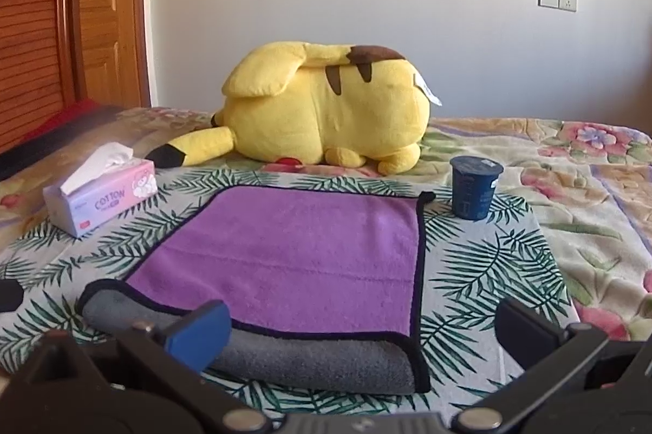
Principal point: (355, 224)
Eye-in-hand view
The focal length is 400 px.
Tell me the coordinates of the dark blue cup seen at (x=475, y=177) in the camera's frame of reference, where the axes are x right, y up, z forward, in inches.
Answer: 5.2, 1.5, 18.5
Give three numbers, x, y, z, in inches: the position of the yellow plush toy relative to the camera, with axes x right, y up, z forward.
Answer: -1.3, 6.9, 26.8
